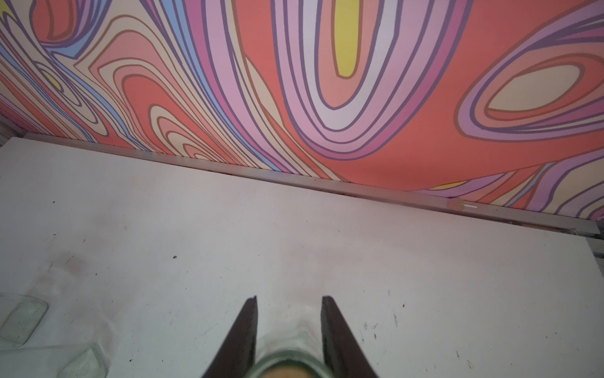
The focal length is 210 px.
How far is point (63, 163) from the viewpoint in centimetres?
44.3

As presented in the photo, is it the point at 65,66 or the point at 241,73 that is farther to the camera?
the point at 65,66

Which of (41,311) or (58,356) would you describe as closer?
(58,356)

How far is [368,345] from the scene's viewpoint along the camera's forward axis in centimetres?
27.1

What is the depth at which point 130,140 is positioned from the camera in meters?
0.454

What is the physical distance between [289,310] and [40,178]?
55.1 cm

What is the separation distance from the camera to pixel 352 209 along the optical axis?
1.186ft

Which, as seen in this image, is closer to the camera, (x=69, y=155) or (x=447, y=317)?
(x=447, y=317)

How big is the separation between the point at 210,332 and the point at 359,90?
35.9 centimetres

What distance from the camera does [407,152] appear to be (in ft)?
1.080

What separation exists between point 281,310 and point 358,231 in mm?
160

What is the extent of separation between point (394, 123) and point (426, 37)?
101mm

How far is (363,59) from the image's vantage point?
0.797 ft

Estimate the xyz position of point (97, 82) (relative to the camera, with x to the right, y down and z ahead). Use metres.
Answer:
(-0.319, -0.163, 0.348)

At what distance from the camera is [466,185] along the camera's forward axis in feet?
1.158

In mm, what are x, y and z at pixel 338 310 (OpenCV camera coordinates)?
(19, 45, 84)

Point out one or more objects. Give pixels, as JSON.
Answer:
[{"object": "clear square bottle", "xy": [287, 361]}]

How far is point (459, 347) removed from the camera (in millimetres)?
264
